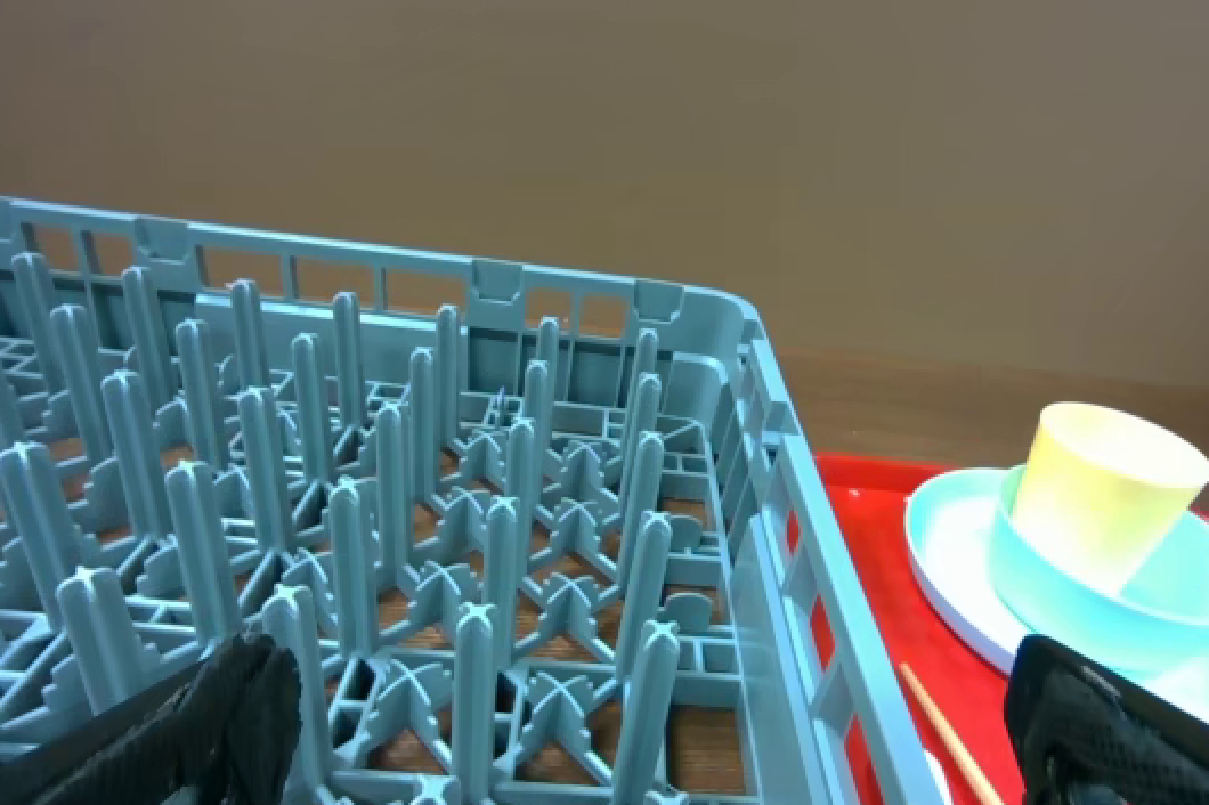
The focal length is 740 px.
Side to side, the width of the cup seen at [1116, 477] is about 7 cm.
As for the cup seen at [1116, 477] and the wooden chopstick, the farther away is the cup.
